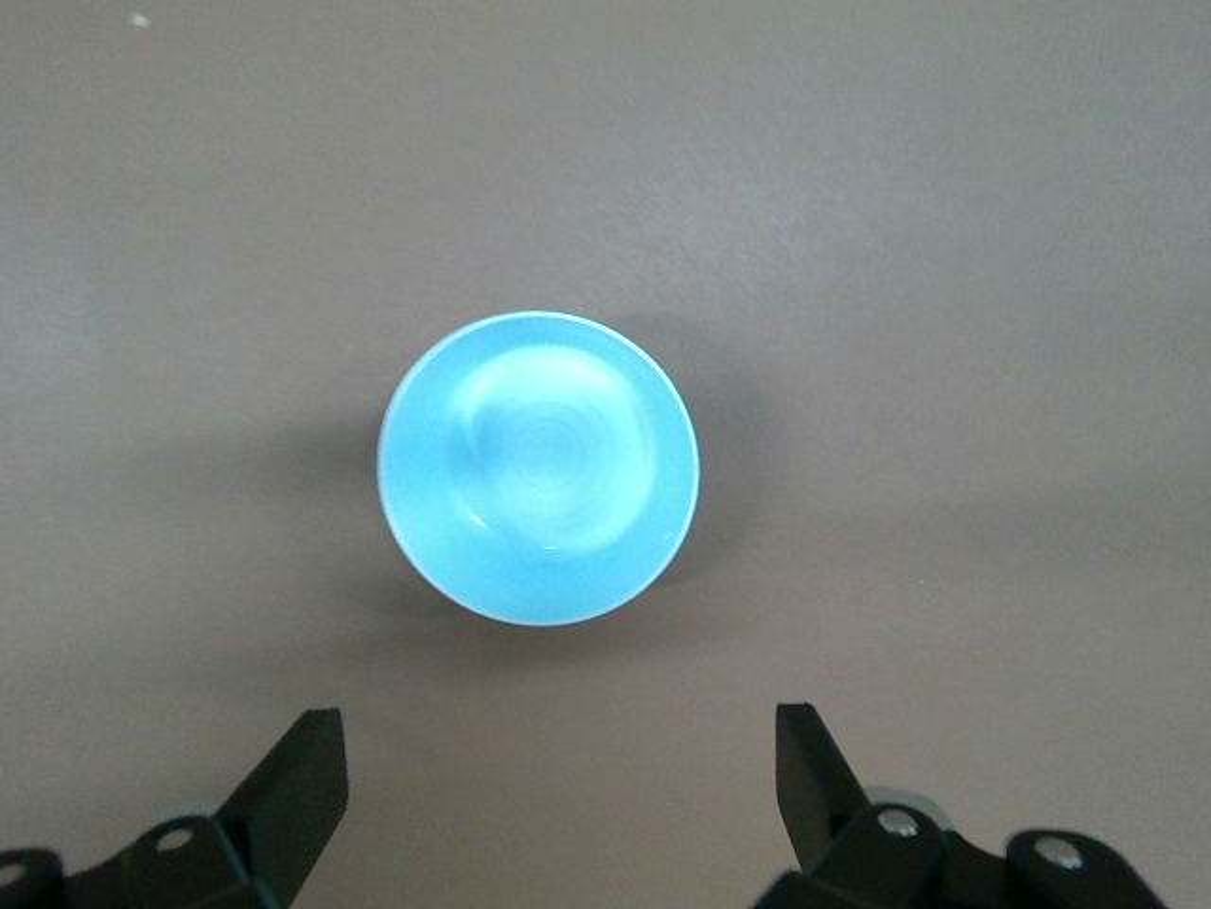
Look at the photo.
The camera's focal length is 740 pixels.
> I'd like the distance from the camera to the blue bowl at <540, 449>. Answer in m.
It's 0.322 meters away.
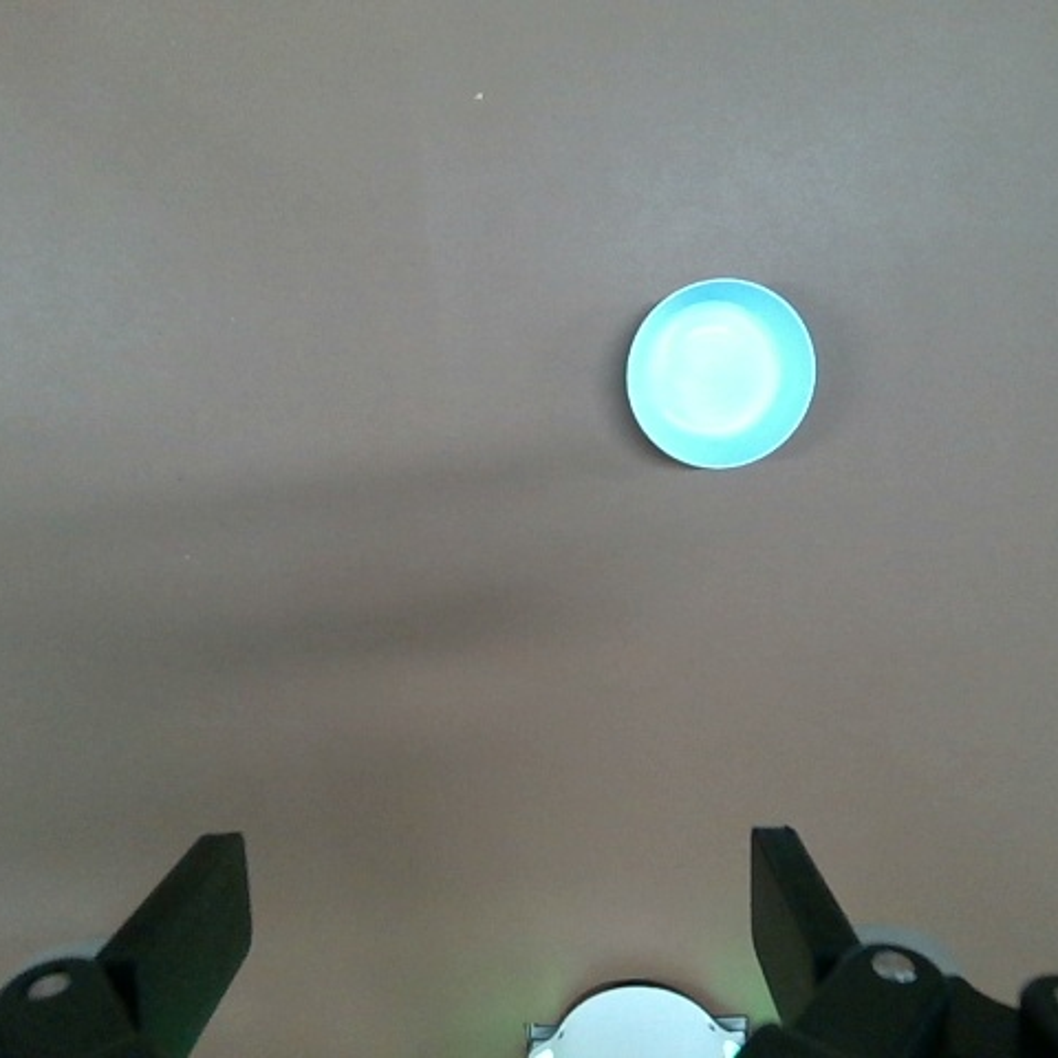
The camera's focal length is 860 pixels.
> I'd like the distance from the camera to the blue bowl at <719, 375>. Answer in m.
It's 0.577 meters away.
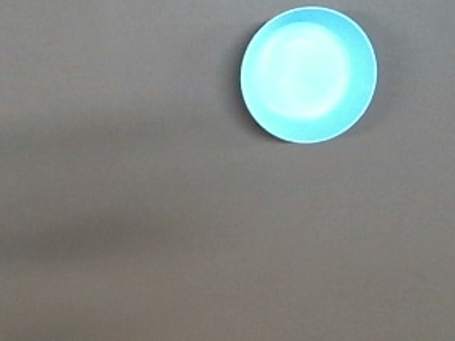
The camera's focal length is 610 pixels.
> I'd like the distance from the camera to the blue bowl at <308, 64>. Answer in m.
It's 0.566 meters away.
